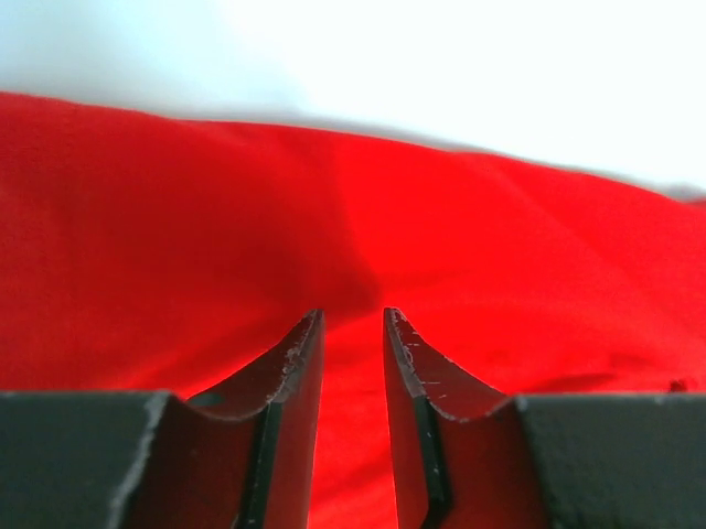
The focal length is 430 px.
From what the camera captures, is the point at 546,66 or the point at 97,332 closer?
the point at 97,332

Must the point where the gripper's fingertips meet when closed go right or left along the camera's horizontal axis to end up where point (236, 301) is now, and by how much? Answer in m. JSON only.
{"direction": "left", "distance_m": 0.036}

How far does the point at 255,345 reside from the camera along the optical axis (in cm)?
15.2

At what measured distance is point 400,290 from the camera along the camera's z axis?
6.72 inches

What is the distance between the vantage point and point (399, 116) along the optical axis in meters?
0.151

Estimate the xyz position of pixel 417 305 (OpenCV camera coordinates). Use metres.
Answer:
(0.028, 0.017, 0.177)

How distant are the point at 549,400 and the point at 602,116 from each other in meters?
0.201

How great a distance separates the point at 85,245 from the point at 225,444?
9.9 centimetres

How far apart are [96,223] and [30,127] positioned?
0.028 meters

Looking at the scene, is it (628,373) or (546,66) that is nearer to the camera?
(546,66)

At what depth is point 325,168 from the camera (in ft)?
0.468

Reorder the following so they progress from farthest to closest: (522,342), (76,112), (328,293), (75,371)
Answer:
(522,342) → (328,293) → (75,371) → (76,112)

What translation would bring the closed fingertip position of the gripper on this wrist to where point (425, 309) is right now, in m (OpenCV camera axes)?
(0.034, 0.001, 0.030)

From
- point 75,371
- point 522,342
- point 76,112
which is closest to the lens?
point 76,112

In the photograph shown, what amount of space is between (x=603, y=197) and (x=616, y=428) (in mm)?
206

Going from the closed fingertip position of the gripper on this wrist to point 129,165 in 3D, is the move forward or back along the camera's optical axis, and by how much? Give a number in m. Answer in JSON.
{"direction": "back", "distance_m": 0.031}

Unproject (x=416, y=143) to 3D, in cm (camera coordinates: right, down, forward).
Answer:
(2.5, -4.4, 15.8)

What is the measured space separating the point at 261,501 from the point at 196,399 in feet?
0.068

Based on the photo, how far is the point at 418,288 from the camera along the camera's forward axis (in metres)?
0.174

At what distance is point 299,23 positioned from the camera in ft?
0.418

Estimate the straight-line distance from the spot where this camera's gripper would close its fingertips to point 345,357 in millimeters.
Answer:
28

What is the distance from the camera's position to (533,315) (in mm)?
208

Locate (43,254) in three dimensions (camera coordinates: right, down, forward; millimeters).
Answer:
(-84, -3, 118)

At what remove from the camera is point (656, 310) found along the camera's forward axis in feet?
0.819

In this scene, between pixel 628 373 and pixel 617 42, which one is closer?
pixel 617 42

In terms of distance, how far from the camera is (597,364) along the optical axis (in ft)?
0.802

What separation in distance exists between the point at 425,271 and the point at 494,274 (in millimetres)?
38
